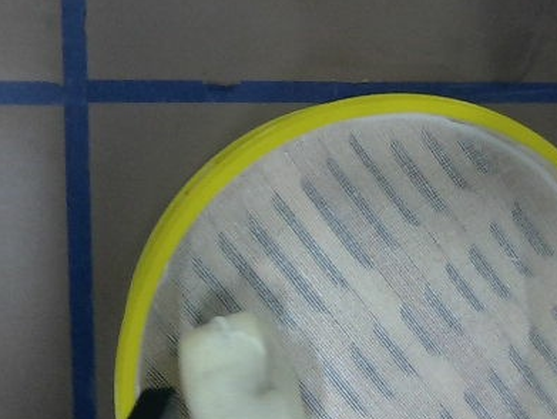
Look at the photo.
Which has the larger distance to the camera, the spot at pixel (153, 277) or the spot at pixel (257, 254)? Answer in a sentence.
Between the spot at pixel (153, 277) and the spot at pixel (257, 254), the greater distance from the camera belongs to the spot at pixel (257, 254).
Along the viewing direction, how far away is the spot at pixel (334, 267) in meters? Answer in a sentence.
The spot at pixel (334, 267) has a depth from the camera of 0.28 metres.
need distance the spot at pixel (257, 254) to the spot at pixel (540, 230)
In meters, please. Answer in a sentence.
The distance of the spot at pixel (257, 254) from the spot at pixel (540, 230) is about 0.13 metres.
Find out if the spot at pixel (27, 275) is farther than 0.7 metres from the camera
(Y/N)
N
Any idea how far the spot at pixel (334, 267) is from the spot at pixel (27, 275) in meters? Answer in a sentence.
Measured in 3D, the distance from the spot at pixel (334, 267) to the spot at pixel (27, 275) is 0.13 metres.
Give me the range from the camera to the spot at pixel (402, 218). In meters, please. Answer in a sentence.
The range from the camera to the spot at pixel (402, 218) is 0.29 metres.
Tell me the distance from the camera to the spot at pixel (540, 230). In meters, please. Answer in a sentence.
The distance between the lens and the spot at pixel (540, 230) is 0.29 metres.
